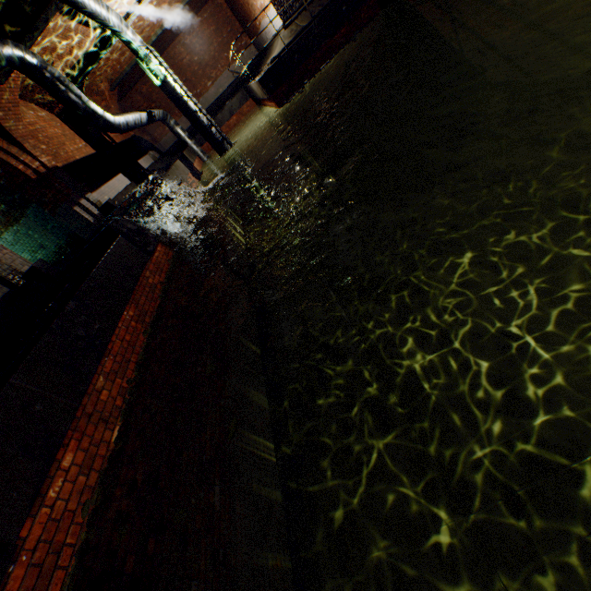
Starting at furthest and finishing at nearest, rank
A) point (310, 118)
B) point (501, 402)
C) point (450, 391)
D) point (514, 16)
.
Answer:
point (310, 118), point (514, 16), point (450, 391), point (501, 402)

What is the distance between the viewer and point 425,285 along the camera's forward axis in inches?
284

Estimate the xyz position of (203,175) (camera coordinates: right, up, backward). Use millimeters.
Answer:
(-4953, 6447, -15930)

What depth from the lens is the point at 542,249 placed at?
19.5 feet

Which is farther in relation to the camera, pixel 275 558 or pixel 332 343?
pixel 332 343

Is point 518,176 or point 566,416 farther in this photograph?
point 518,176

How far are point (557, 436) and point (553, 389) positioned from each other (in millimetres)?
747

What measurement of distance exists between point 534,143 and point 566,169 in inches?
52.0

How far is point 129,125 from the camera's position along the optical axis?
401 inches

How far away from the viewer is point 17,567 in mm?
2236

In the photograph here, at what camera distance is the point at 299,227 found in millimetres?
13242

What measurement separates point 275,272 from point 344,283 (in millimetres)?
3288

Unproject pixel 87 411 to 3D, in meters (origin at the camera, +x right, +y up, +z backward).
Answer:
(-2.37, -1.32, -3.37)

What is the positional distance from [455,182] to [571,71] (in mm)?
3057

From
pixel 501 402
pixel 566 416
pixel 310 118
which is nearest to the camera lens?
pixel 566 416

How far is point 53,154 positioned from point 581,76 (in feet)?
49.1

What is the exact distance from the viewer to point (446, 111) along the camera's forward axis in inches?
411

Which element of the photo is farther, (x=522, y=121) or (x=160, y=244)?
(x=522, y=121)

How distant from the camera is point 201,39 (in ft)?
62.9

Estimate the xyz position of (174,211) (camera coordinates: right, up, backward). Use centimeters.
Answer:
(-383, 267, -933)

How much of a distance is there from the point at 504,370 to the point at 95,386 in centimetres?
626

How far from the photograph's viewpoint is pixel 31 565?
90.7 inches

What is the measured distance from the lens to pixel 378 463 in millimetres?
5137
